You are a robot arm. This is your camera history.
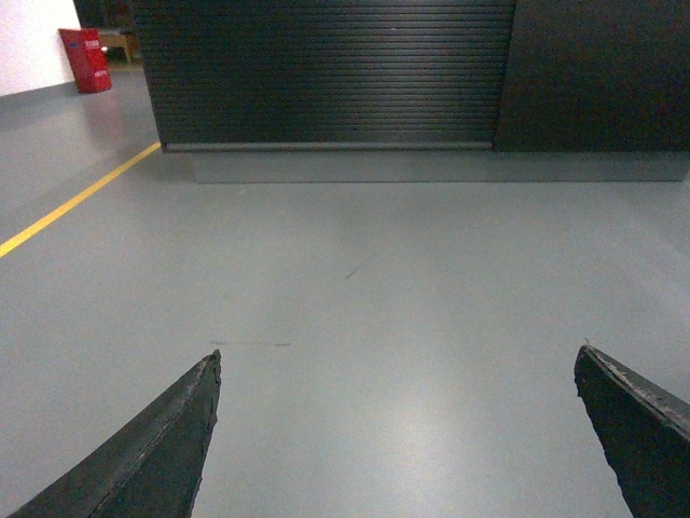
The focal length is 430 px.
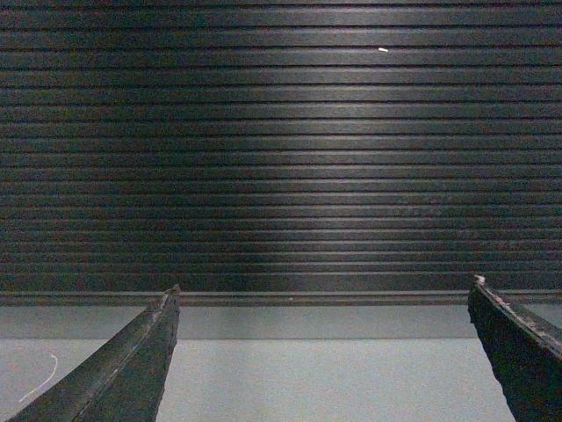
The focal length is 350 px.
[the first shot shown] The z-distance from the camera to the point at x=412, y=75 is 153.9 cm.
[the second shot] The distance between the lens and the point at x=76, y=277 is 60.3 cm.
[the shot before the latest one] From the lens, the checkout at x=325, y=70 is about 152.9 cm away.
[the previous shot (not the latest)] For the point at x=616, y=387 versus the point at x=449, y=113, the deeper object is the point at x=449, y=113.
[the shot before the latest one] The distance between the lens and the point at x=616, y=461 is 8.3 cm.
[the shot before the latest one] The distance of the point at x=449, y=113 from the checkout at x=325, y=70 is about 48.1 cm.
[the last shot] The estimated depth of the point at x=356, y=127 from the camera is 48.6 cm.
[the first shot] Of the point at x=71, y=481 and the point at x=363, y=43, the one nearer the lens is the point at x=71, y=481.
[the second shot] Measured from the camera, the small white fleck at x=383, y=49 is 44.2 cm away.
